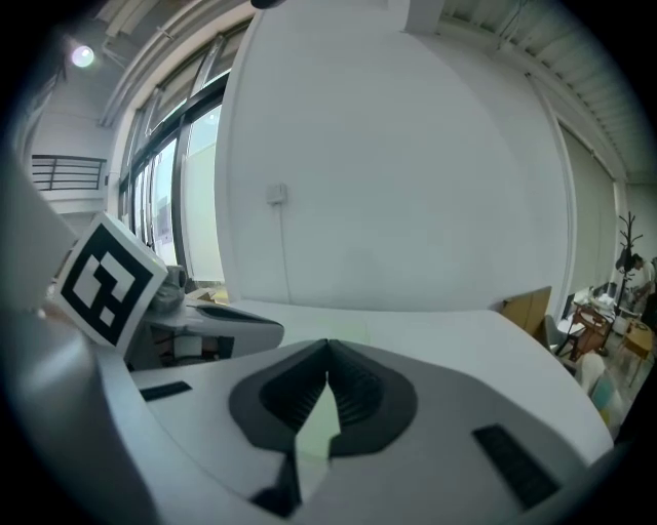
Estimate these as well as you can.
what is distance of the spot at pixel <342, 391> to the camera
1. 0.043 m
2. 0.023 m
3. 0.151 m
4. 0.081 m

4. 0.081 m

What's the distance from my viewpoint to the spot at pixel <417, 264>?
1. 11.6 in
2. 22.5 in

2. 22.5 in

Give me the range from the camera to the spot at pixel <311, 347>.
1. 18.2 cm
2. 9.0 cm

2. 9.0 cm

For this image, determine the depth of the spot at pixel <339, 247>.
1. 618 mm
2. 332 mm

1. 618 mm

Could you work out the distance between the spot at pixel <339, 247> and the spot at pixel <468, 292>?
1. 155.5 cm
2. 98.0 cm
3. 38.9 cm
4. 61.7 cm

4. 61.7 cm

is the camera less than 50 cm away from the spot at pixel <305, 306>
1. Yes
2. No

2. No

